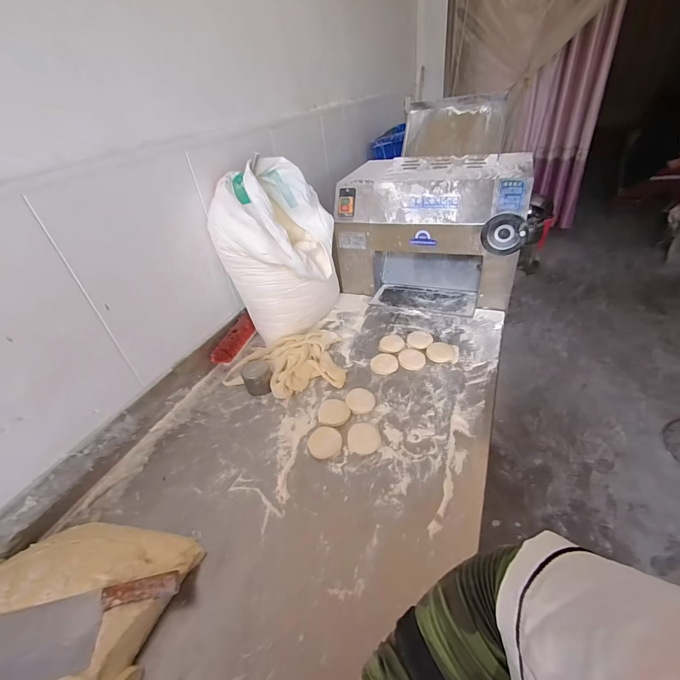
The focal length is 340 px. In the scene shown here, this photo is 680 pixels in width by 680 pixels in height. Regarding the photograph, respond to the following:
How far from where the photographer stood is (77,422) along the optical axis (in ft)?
2.33

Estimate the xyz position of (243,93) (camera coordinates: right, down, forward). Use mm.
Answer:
(-300, -767, 1046)

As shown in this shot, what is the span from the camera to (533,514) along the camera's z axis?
1.33 metres

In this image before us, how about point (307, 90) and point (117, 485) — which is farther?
point (307, 90)

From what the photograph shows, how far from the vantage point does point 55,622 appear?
50.9 cm

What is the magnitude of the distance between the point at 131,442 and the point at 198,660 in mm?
488

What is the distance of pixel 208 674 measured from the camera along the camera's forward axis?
0.48 metres

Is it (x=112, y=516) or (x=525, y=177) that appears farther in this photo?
(x=525, y=177)

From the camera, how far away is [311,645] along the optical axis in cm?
49.4

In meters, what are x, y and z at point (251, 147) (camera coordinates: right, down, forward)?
(-0.290, -0.633, 1.106)

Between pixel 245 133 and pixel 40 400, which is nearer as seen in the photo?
pixel 40 400

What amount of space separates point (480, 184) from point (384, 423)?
2.444ft

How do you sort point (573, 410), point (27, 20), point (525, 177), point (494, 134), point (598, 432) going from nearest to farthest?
point (27, 20) → point (525, 177) → point (494, 134) → point (598, 432) → point (573, 410)

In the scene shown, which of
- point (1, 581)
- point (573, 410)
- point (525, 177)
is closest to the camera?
point (1, 581)

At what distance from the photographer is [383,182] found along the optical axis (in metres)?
1.10

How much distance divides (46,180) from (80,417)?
472mm

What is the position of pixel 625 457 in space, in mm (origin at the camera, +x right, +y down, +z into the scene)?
(1244, 512, 1461)

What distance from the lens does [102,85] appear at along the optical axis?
737mm

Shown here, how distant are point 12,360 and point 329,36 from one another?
1.62m

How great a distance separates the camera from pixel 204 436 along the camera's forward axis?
0.83m

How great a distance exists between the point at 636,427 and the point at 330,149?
1.99 m

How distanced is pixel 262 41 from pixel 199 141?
17.54 inches

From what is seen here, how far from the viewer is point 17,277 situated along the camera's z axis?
23.54 inches
